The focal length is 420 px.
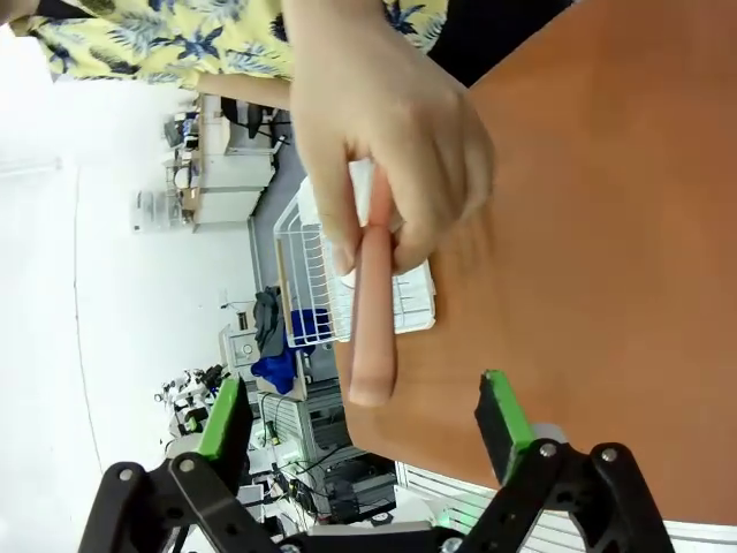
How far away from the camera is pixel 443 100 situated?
209 millimetres

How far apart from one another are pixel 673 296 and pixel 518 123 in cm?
29.0

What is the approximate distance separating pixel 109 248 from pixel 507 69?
5.620 meters

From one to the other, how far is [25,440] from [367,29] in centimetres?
602.8

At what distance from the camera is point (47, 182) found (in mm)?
4451

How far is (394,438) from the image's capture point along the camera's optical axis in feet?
2.788

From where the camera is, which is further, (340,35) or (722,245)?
(722,245)

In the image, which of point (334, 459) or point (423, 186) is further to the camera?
point (334, 459)

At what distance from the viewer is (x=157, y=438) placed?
15.161 feet

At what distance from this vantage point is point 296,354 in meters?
1.897

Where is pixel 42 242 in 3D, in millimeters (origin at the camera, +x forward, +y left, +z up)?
(4341, 4381, 558)

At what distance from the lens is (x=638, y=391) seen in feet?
1.221

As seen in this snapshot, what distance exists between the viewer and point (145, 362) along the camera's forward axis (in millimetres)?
4761

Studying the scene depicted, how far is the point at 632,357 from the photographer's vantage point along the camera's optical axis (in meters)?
0.378

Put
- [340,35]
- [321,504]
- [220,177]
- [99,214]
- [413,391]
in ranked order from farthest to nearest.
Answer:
[99,214], [220,177], [321,504], [413,391], [340,35]

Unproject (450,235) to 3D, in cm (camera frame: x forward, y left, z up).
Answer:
(63.8, -12.7, 7.6)

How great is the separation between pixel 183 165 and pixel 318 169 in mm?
4917

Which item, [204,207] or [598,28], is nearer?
[598,28]

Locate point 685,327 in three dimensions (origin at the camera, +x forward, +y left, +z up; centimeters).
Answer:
(32.2, -30.7, -4.2)

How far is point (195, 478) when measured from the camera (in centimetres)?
9.5

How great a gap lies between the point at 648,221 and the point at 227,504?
1.400 ft

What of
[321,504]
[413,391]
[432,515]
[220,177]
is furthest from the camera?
[220,177]

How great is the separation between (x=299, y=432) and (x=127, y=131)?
15.885 feet
